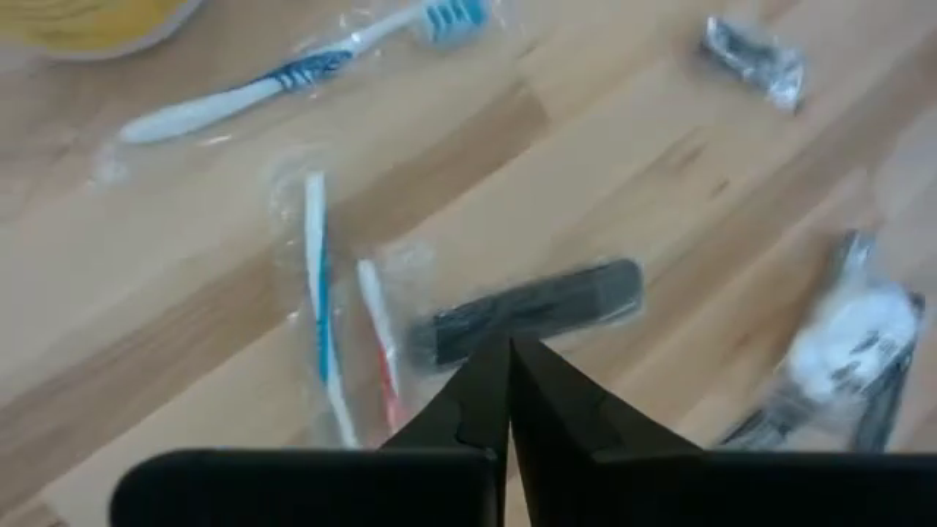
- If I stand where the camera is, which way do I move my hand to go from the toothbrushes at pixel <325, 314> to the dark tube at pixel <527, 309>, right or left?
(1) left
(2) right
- 2
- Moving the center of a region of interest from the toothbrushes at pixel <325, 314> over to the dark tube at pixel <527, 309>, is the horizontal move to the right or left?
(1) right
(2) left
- 1
